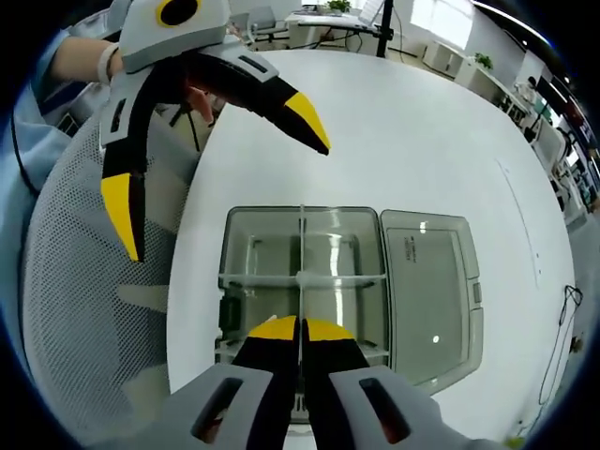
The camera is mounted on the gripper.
**Tell me: the spot at <184, 361> or the spot at <294, 71>, which is nearer the camera?**
From the camera's viewpoint, the closer of the spot at <184, 361> and the spot at <294, 71> is the spot at <184, 361>.

**Tell me: the spot at <244, 321> or the spot at <346, 67>, which is nearer the camera?**
From the camera's viewpoint, the closer of the spot at <244, 321> and the spot at <346, 67> is the spot at <244, 321>.

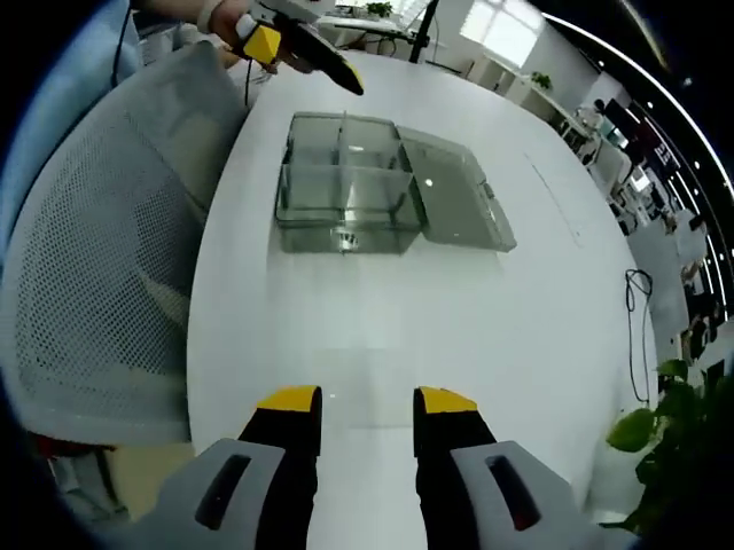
**Tell me: the spot at <401, 470> or the spot at <424, 190>, which is nearer the camera?**
From the camera's viewpoint, the closer of the spot at <401, 470> and the spot at <424, 190> is the spot at <401, 470>.

**Tell me: the spot at <381, 83> or the spot at <434, 217>, which is nearer the camera?**
From the camera's viewpoint, the closer of the spot at <381, 83> and the spot at <434, 217> is the spot at <434, 217>.

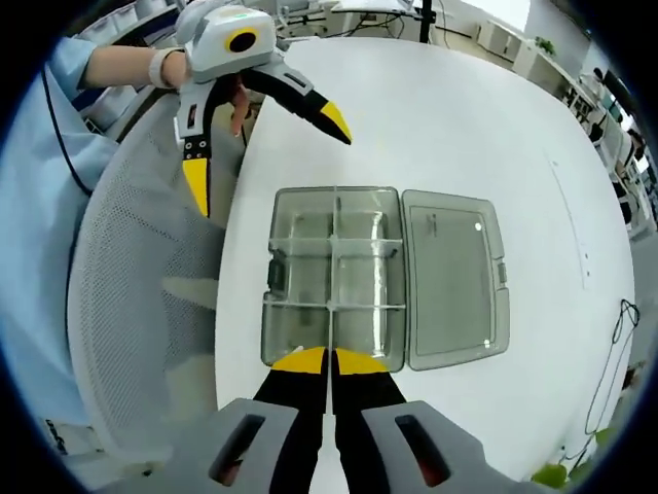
**Tell me: the spot at <160, 259> or the spot at <496, 274>, which is nearer the camera?**
From the camera's viewpoint, the closer of the spot at <160, 259> and the spot at <496, 274> is the spot at <496, 274>.

**Tell me: the spot at <232, 292> or the spot at <437, 110>, which is nearer the camera?**
From the camera's viewpoint, the closer of the spot at <232, 292> and the spot at <437, 110> is the spot at <232, 292>.

